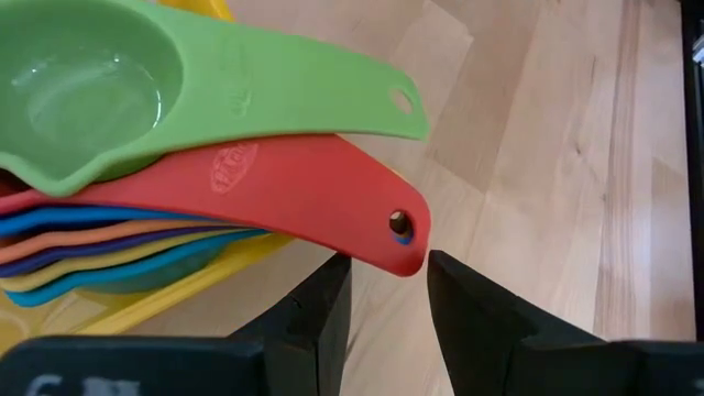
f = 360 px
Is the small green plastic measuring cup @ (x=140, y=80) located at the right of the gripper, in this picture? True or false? False
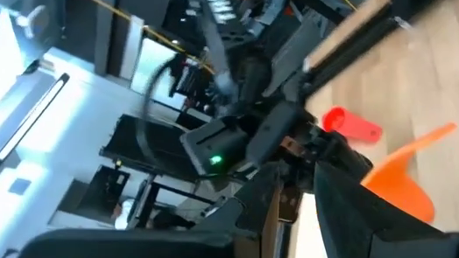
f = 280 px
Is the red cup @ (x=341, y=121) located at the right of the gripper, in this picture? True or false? True
